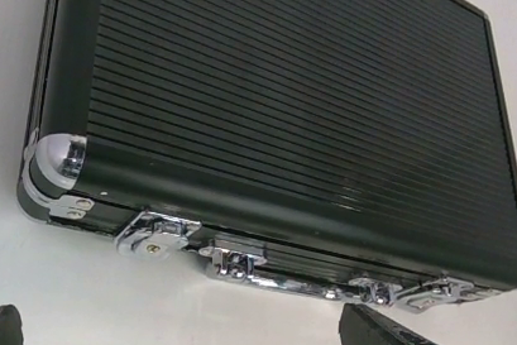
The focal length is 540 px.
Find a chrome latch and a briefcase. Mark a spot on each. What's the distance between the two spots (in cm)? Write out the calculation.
Chrome latch: pixel (156, 234), depth ≈ 23.2 cm
Briefcase: pixel (268, 133), depth ≈ 25.1 cm
Offset in the image plane ≈ 6.9 cm
Depth offset = 25.1 − 23.2 = 1.9 cm
Total distance = √(offset in the image plane² + depth offset²) = √(6.9² + 1.9²) = 7.2 cm
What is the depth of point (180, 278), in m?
0.285
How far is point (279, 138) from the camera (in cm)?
25.3
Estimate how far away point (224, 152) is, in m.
0.236
